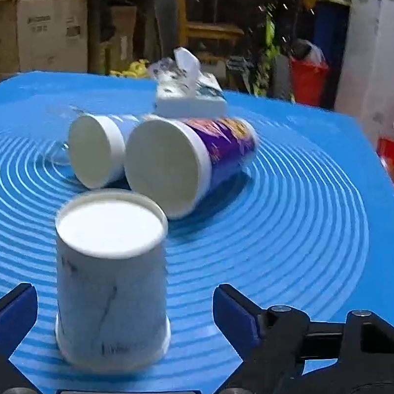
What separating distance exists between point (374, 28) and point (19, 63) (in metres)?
1.37

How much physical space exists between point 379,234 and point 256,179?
14.0cm

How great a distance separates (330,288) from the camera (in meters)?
0.26

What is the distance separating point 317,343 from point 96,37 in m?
1.52

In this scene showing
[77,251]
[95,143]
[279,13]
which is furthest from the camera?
[279,13]

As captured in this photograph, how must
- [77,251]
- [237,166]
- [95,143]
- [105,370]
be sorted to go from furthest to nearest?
[237,166] → [95,143] → [105,370] → [77,251]

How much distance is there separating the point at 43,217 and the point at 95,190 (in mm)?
58

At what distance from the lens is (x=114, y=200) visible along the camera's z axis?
0.18 metres

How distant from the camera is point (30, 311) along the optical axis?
12.2 centimetres

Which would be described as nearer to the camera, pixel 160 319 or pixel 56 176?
pixel 160 319

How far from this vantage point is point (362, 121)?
1.46m

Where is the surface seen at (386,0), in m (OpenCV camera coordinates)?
(0.789, -0.762, 1.166)

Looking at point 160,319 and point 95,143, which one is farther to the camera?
point 95,143

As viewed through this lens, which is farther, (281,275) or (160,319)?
(281,275)

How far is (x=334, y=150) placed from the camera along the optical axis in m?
0.49

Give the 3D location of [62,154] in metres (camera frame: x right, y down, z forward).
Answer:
(-0.148, -0.048, 0.387)

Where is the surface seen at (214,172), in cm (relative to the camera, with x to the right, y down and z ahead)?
(1.4, -2.0, 29.5)

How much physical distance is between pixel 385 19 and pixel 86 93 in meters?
1.26

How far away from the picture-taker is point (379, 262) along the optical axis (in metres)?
0.29

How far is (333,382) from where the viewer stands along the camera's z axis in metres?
0.06

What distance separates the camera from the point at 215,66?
273.9 centimetres

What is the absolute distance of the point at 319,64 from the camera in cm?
204.7

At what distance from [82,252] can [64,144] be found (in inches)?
11.56
